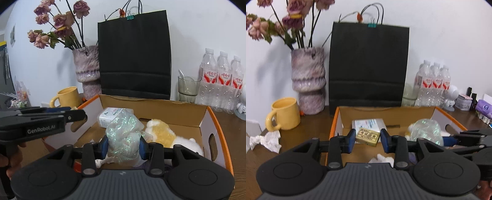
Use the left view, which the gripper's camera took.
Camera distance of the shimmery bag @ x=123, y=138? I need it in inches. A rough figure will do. 5
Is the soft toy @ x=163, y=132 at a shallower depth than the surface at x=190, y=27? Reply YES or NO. YES
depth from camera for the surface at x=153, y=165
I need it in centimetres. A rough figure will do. 6
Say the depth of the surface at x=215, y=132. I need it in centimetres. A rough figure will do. 17
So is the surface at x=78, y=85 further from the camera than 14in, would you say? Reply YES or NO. YES
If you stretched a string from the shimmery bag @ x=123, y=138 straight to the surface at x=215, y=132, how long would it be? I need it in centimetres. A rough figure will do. 19
